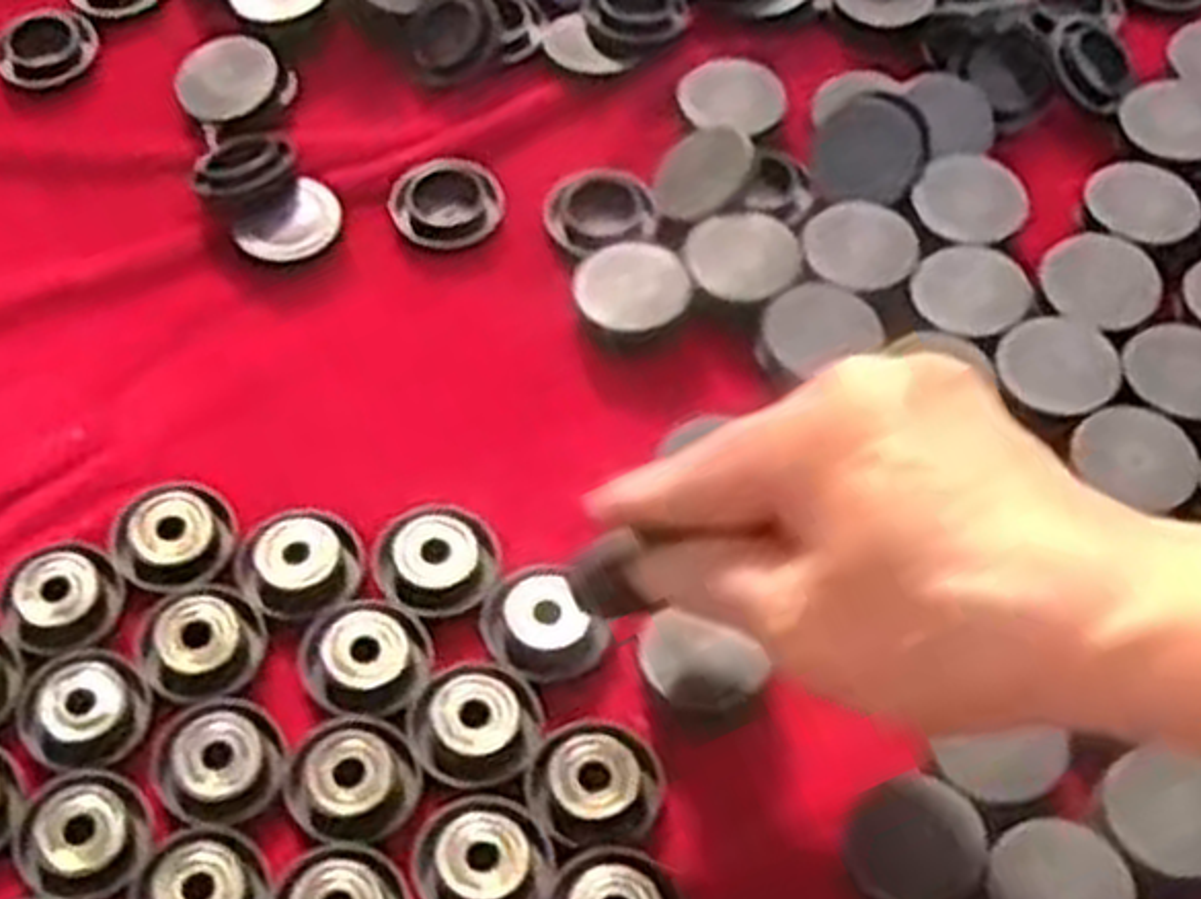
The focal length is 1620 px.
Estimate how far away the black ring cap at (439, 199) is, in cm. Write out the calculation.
Opposite edges: (387, 204), (505, 204)
Physical span ≈ 3.6 cm
Span in pixels = 505 − 387 = 118 px
Depth = focal length × physical span ÷ span in pixels = 1620 × 3.6 ÷ 118 = 49.4 cm
